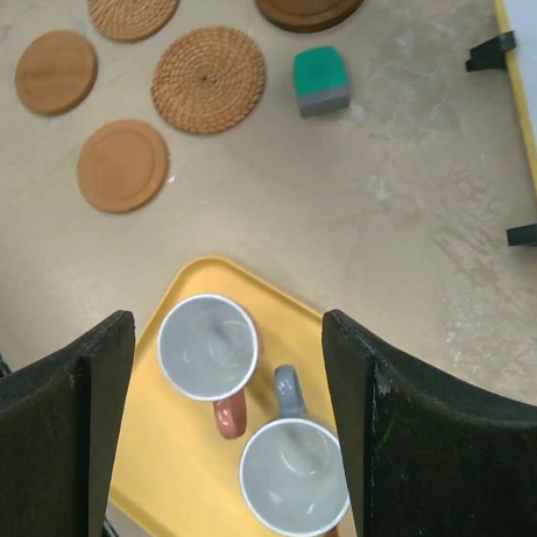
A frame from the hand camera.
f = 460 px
What's the forward offset of the yellow tray located at (175, 473) from the fingertips along the tool axis (centimetres)?
around 2.3cm
Given the gripper's current pointing direction, how far ahead of the fingertips is the orange-tan cup located at (206, 341) (centimetres)?
around 10.6cm
The gripper needs to line up with the orange-tan cup located at (206, 341); what side-to-side move does that take (centimetres)?
1.9cm left
L/R offset to the yellow tray located at (175, 473) from the tips (centimetres)?
4.5cm left
